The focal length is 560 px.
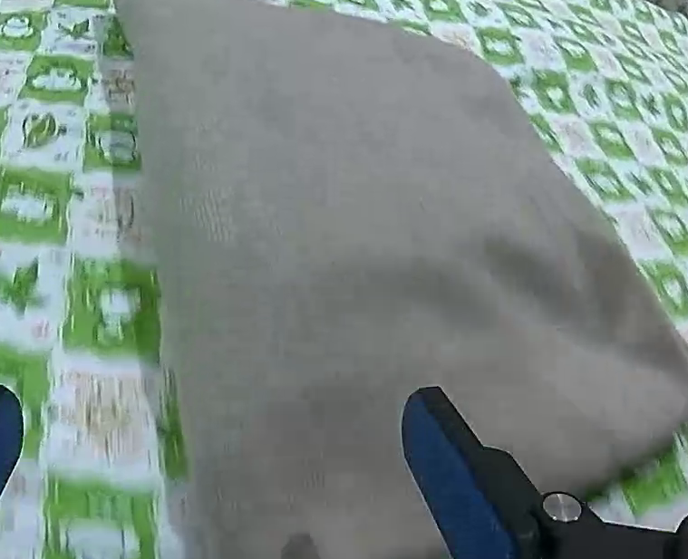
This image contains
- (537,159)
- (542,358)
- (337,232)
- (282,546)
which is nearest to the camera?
(282,546)

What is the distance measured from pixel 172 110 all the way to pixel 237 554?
16.8 centimetres

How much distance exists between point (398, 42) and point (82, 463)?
0.917ft

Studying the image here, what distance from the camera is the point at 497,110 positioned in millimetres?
314

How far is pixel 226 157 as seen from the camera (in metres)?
0.201

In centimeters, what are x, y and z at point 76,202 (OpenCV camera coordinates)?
(-11.7, -3.4, 22.5)

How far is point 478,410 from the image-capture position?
187 millimetres

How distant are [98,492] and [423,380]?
11.3cm

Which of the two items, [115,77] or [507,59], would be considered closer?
[115,77]

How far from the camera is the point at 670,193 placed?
38.3 cm

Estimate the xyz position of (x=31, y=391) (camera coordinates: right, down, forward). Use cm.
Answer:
(-10.8, 4.2, 17.2)

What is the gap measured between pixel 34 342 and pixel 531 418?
18.6cm

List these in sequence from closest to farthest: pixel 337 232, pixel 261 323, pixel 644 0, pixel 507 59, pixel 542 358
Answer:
pixel 261 323, pixel 337 232, pixel 542 358, pixel 507 59, pixel 644 0

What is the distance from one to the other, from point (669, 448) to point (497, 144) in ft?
0.580

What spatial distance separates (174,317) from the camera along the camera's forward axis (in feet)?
0.575

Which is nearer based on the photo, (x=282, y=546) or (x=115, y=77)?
(x=282, y=546)

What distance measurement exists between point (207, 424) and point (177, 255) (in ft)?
0.191

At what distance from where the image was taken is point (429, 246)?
0.203 metres

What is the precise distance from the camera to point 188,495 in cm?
17.3

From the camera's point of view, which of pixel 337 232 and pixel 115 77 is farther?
pixel 115 77

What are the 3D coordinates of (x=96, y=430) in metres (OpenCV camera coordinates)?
(-0.082, 0.054, 0.174)

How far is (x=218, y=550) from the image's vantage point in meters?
0.145

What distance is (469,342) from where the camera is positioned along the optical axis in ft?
0.650
